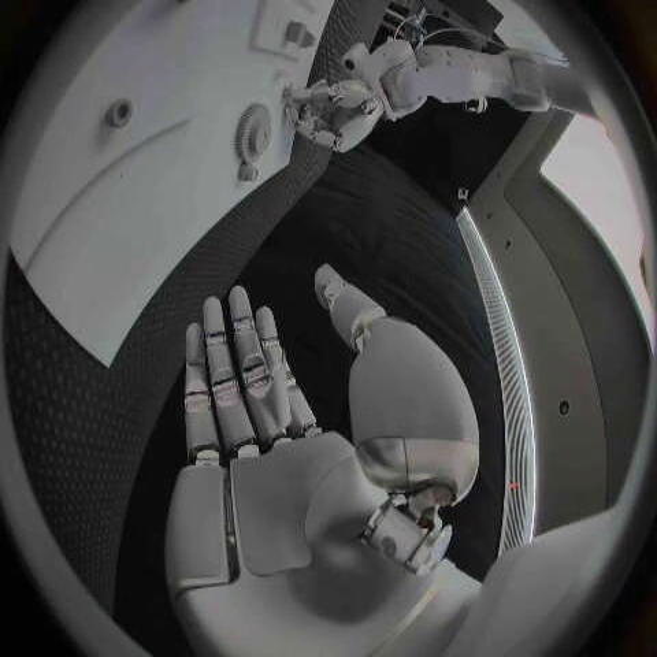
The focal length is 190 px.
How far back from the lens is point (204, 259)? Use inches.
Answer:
approx. 8.4 in
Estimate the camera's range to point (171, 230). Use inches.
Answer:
approx. 5.1 in
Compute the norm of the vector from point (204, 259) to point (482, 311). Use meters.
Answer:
approx. 2.111 m
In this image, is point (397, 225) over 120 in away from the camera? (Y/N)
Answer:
N
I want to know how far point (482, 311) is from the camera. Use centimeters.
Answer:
approx. 142.8 cm
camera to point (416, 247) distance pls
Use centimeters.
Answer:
approx. 133.8 cm
